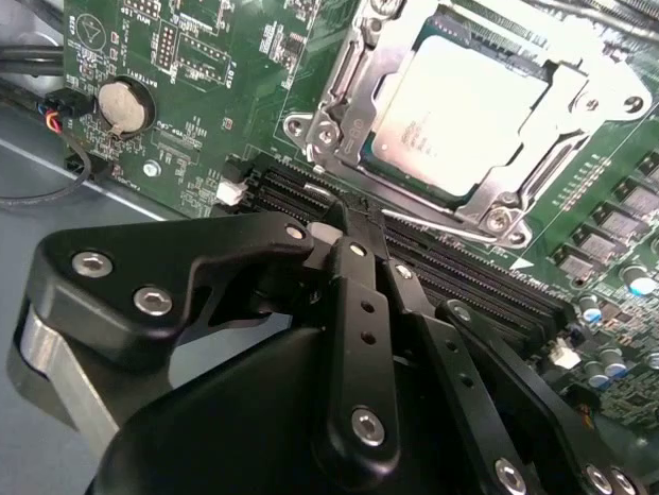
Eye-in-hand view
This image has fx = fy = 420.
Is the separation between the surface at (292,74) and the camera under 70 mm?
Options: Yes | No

No

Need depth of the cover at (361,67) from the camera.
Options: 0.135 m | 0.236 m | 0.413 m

0.135 m

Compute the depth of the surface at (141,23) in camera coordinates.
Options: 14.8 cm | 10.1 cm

14.8 cm

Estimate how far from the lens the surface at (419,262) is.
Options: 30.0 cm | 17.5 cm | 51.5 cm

17.5 cm

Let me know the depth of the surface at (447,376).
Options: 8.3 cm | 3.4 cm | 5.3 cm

8.3 cm

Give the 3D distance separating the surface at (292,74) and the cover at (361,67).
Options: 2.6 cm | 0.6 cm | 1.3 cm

2.6 cm

